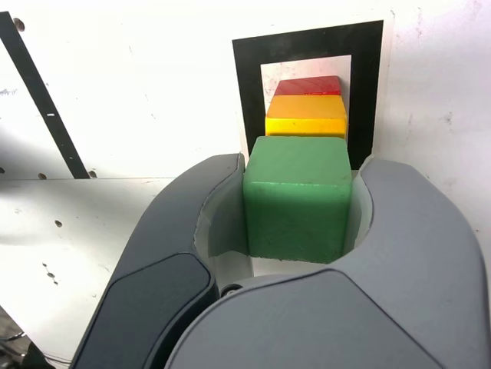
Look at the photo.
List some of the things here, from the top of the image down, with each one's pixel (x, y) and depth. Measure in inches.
1. red block: [323, 85]; 7.5 in
2. yellow block: [302, 115]; 5.9 in

